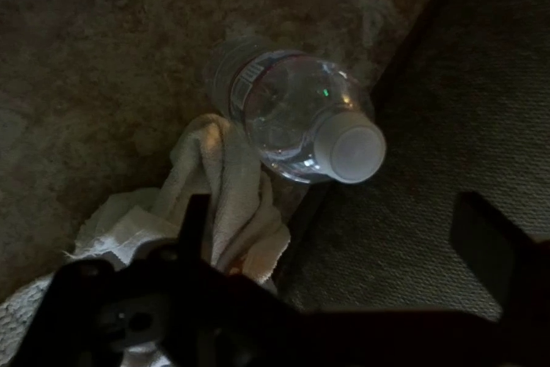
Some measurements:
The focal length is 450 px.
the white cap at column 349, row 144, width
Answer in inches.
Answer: Probably around 1 inch.
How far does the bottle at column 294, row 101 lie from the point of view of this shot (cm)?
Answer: The depth is 21 centimetres.
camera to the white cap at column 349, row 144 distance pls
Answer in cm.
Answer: It's about 18 centimetres away.
